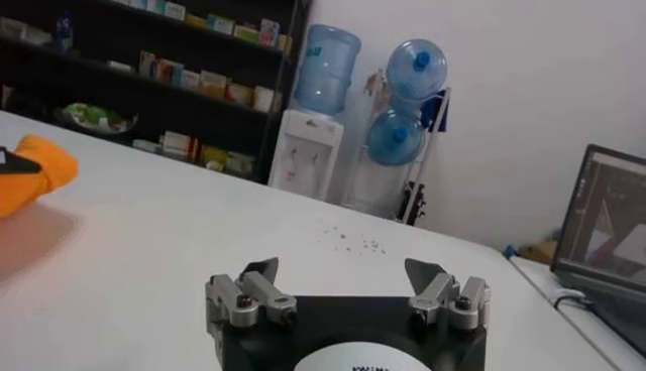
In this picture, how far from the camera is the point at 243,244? 0.44 meters
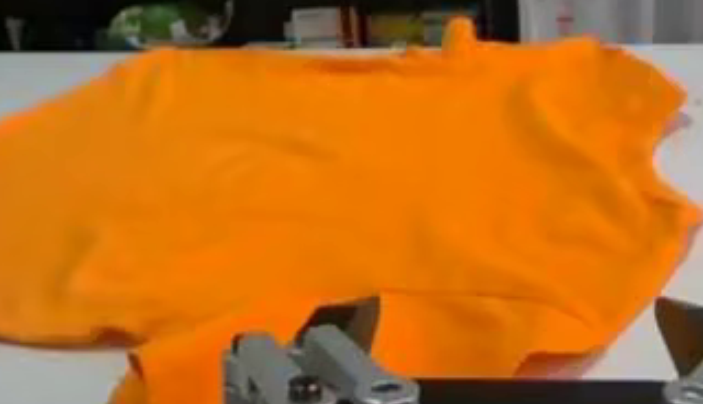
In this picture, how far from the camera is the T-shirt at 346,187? 0.41 meters
